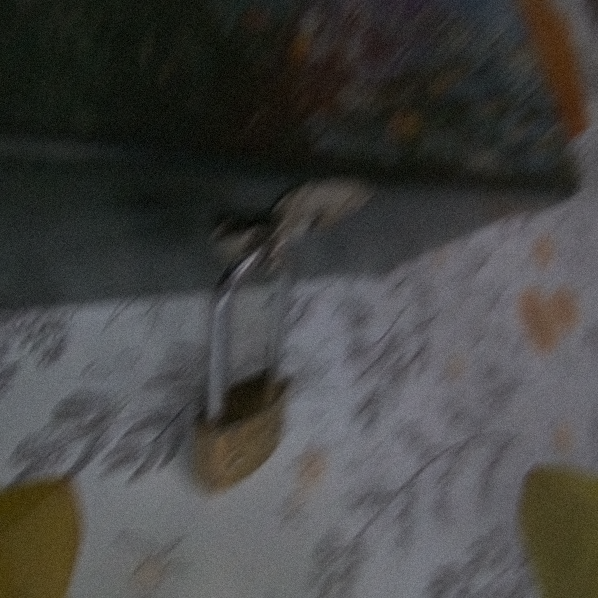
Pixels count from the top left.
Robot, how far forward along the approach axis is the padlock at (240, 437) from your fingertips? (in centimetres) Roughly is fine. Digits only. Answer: 4
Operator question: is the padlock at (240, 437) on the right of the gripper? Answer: no
